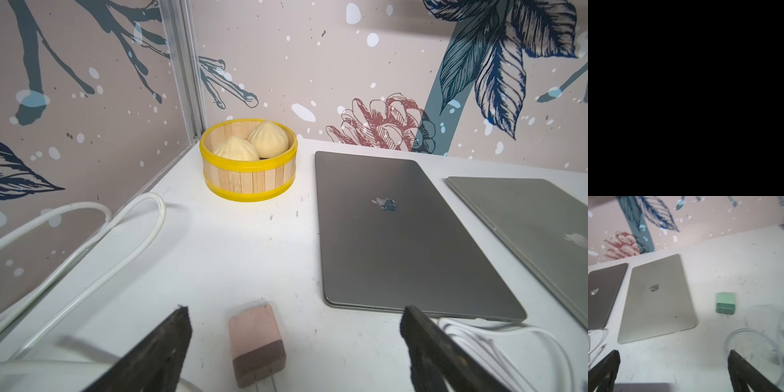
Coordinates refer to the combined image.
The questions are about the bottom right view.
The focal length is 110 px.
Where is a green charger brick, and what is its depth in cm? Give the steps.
Location: (725, 303)
Endpoints: (725, 314), (726, 292)
Apparent span = sqrt((726 - 725)**2 + (314 - 292)**2) = 22 px
Real span ~ 5.2 cm
Distance from the camera = focal length * real span / apparent span = 110 * 5.2 / 22 = 26.0 cm
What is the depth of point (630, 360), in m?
0.267
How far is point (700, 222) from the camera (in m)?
0.486
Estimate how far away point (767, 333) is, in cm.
23.0
